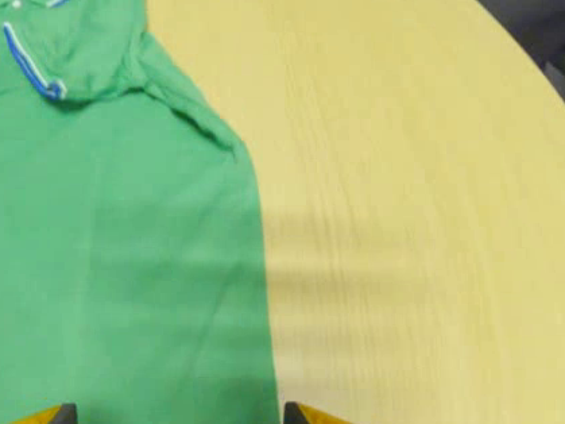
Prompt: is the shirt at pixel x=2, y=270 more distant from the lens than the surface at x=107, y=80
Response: No.

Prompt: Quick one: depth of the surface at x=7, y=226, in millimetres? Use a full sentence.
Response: The camera sees the surface at x=7, y=226 at a depth of 204 mm.

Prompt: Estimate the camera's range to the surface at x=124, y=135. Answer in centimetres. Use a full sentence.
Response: Along the camera's viewing axis, the surface at x=124, y=135 is 25.0 cm out.

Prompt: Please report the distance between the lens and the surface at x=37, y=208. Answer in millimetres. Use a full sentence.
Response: From where the picture was taken, the surface at x=37, y=208 is about 213 mm away.

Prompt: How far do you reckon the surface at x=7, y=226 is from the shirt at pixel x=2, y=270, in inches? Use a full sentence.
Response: The Euclidean distance from the surface at x=7, y=226 to the shirt at pixel x=2, y=270 measures 1.2 in.

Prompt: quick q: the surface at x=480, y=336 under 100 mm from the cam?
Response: No.

